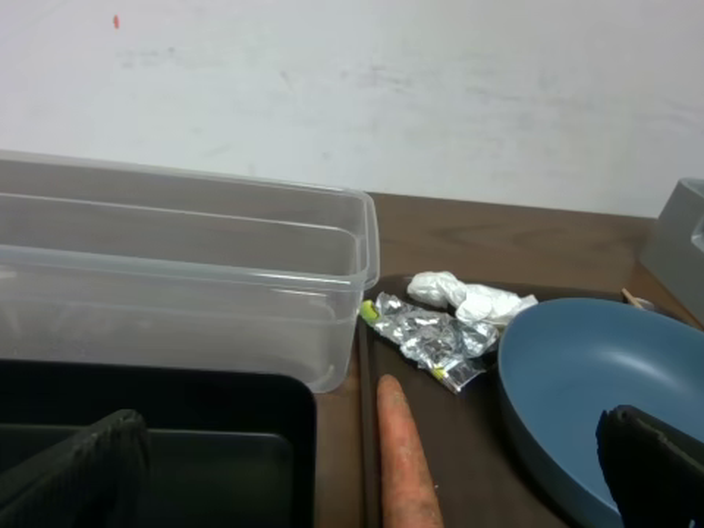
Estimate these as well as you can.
> If someone blew on the blue plate at (596, 354) from the side facing away from the middle of the photo, which way would it drift in the image, right or left?
Left
> Between saying the blue plate at (596, 354) is on the photo's right and saying it is on the photo's left, which is the mistake, the first or the second?
The second
